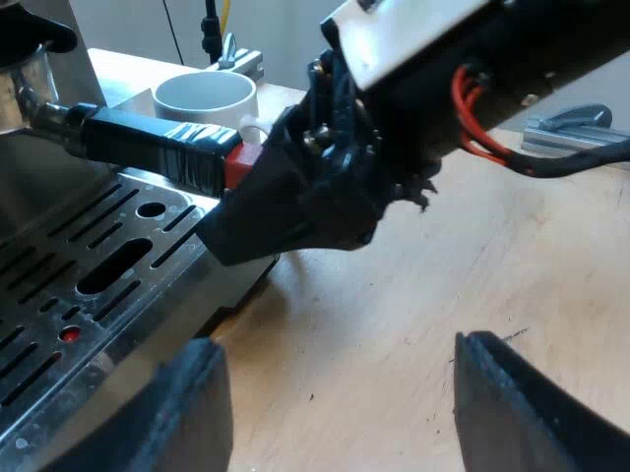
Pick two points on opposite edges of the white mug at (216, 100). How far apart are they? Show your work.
Physical size ≈ 8.2 cm
Edge pixels: (160, 85), (257, 112)
Size in the image = √((257 - 160)² + (112 - 85)²) = 101 px
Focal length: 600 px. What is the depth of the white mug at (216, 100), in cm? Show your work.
Distance from the camera = focal length · physical size / size in the image = 600 · 8.2 / 101 = 48.7 cm
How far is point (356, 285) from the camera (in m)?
0.427
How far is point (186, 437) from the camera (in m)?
0.094
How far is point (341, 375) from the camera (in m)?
0.361
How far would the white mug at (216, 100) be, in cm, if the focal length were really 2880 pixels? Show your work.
Distance from the camera = focal length · physical size / size in the image = 2880 · 8.2 / 101 = 233.8 cm
